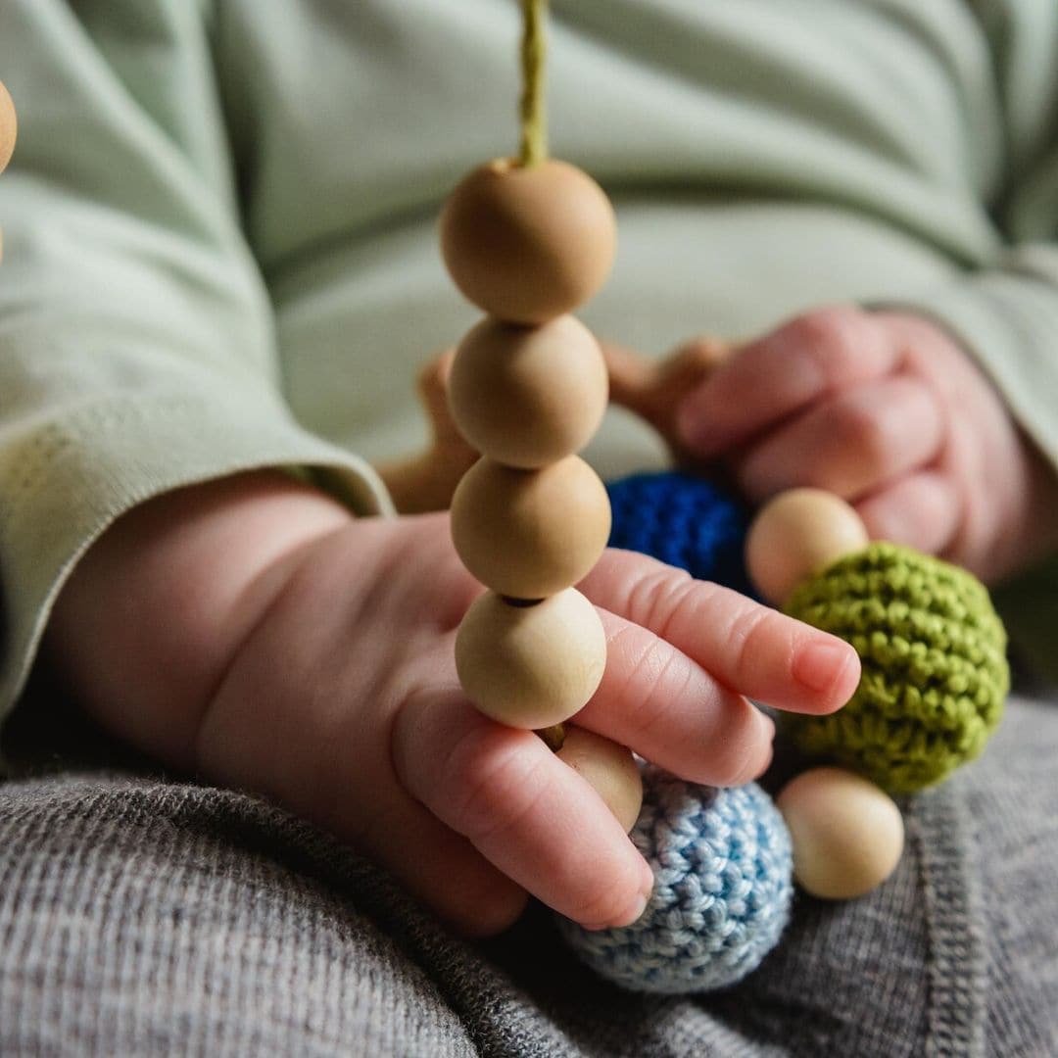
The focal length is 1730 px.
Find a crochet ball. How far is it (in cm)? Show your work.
Position in the image: (907, 664)
Endpoints: (891, 544), (920, 788)
Span in the image = √((920 − 891)² + (788 − 544)²) = 246 px
Physical span ≈ 3.6 cm
Distance from the camera = focal length × physical span ÷ span in the image = 1730 × 3.6 ÷ 246 = 25.3 cm
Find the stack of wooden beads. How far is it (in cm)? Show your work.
Position in the image: (531, 440)
Endpoints: (526, 166), (626, 827)
Span in the image = √((626 − 526)² + (827 − 166)²) = 669 px
Physical span ≈ 7.4 cm
Distance from the camera = focal length × physical span ÷ span in the image = 1730 × 7.4 ÷ 669 = 19.1 cm
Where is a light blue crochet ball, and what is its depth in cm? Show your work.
Position in the image: (698, 889)
Endpoints: (644, 989), (755, 784)
Span in the image = √((755 − 644)² + (989 − 784)²) = 233 px
Physical span ≈ 3.2 cm
Distance from the camera = focal length × physical span ÷ span in the image = 1730 × 3.2 ÷ 233 = 23.8 cm
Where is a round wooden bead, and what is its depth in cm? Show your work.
Position in the image: (528, 239)
Endpoints: (441, 237), (615, 241)
Span in the image = √((615 − 441)² + (241 − 237)²) = 174 px
Physical span ≈ 1.8 cm
Distance from the camera = focal length × physical span ÷ span in the image = 1730 × 1.8 ÷ 174 = 17.9 cm
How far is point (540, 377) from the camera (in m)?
0.19
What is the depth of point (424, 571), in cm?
26.3
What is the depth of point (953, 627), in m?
0.25
